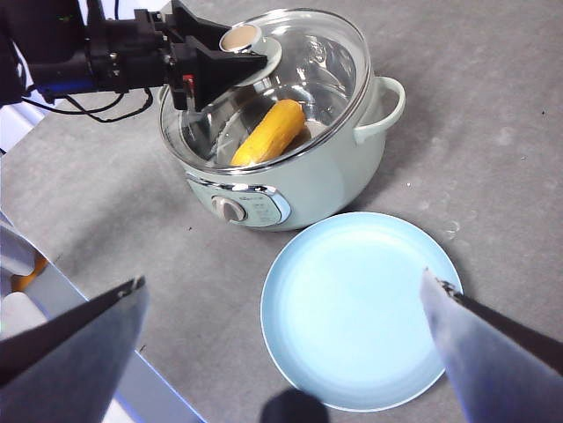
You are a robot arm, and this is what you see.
Question: Need the camera-distance difference: the spot at pixel column 209, row 266 minus the spot at pixel column 114, row 315. Use mm.
Answer: 394 mm

Question: Need the camera-distance difference: the spot at pixel column 448, row 128 minus the spot at pixel column 354, row 131. Use mm.
Answer: 113 mm

Question: Need the camera-distance difference: the spot at pixel column 212, row 354 minus the spot at pixel column 534, row 356. Use mm.
Answer: 353 mm

